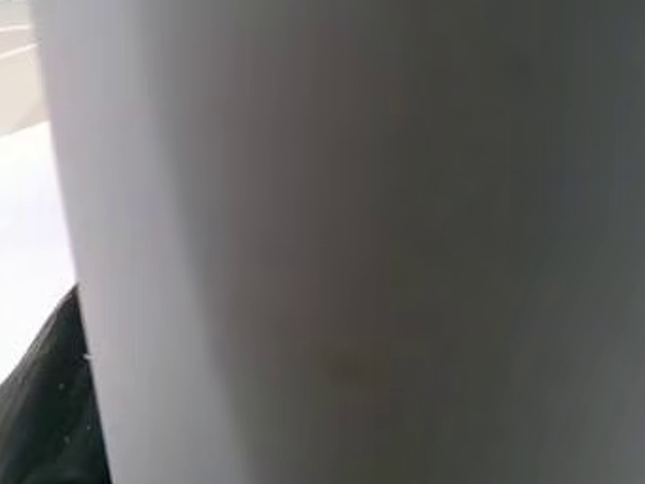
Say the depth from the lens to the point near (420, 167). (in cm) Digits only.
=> 4.7
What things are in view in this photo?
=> A large blurry grey surface, a dark object, a bright white area
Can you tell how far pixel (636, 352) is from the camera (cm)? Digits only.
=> 5.6
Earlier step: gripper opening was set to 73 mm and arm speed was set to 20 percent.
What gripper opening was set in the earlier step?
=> 73 mm
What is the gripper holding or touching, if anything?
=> No grip or contact can be made out, because a blurry grey surface fills most of the view.
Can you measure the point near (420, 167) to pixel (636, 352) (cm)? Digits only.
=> 2.2
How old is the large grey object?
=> The photo can't show how old the grey object is, so I can't tell.
